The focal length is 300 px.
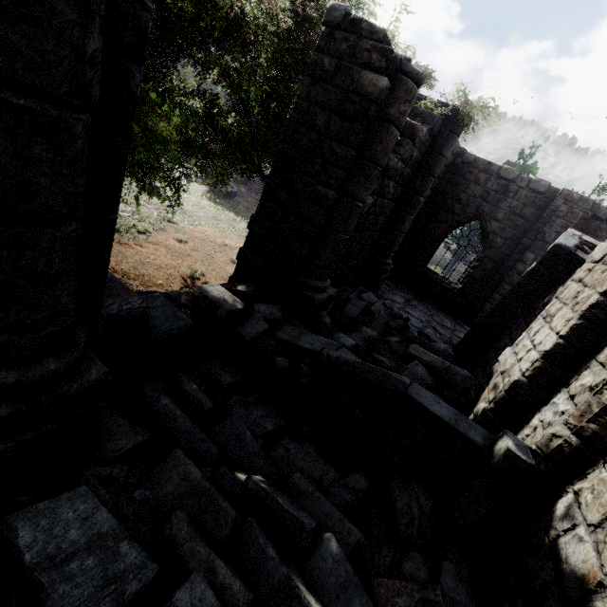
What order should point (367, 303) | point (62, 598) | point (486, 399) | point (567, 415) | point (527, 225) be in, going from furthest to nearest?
point (527, 225), point (367, 303), point (486, 399), point (567, 415), point (62, 598)

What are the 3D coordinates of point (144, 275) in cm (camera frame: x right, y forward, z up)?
(-402, 769, 71)

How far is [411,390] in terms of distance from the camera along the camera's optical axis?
3883 millimetres

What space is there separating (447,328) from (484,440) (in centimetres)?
849

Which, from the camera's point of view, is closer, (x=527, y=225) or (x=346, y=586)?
(x=346, y=586)

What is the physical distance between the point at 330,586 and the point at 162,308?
3.55 metres

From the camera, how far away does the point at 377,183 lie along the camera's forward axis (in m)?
7.10

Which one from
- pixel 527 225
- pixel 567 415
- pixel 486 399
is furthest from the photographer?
pixel 527 225

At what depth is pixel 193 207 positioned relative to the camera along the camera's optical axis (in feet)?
47.9

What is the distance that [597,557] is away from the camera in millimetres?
2387

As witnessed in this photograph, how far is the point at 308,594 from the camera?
2.15m

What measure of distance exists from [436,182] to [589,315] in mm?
10407

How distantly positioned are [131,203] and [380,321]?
10.1 meters

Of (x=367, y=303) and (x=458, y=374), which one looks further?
(x=367, y=303)

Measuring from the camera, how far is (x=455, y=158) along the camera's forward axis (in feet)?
41.1

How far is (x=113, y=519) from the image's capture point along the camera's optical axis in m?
2.01

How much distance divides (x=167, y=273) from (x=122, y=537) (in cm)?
717

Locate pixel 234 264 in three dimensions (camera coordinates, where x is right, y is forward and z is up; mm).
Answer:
(-2473, 10914, 1415)

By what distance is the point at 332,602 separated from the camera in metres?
2.37

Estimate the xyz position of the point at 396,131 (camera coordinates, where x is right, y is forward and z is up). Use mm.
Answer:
(1487, 4832, 2741)

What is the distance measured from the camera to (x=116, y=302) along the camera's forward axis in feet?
10.5

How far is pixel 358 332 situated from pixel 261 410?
2923 mm

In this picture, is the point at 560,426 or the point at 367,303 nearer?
the point at 560,426
